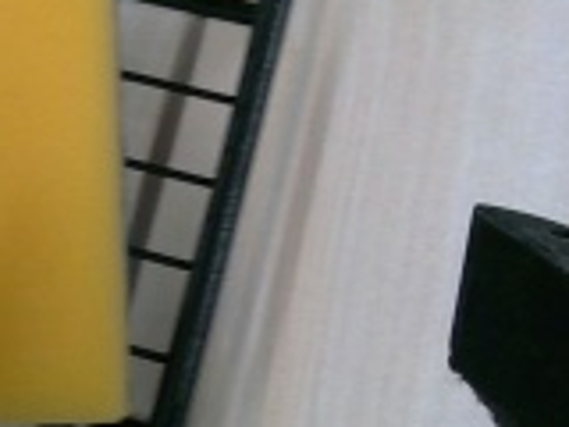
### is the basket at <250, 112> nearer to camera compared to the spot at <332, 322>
yes

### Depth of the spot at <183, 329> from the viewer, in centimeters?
about 13.6 centimeters

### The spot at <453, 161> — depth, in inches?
about 7.7 inches

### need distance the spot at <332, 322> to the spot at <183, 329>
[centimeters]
about 5.6 centimeters

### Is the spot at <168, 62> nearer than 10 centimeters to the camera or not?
no

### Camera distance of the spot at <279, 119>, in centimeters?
about 19.2 centimeters

